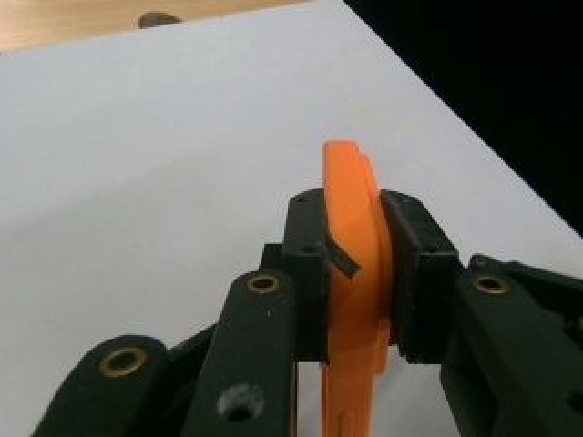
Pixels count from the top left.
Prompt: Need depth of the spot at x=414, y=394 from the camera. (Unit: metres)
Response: 0.271 m

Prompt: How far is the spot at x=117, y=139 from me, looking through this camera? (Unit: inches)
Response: 11.3 in

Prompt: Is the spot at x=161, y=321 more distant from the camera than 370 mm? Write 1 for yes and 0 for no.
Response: 0

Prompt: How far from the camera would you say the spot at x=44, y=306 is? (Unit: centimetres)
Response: 21.8 cm

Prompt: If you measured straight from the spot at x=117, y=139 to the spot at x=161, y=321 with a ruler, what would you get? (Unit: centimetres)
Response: 13.7 cm

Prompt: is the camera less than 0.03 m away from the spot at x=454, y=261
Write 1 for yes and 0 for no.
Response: 0

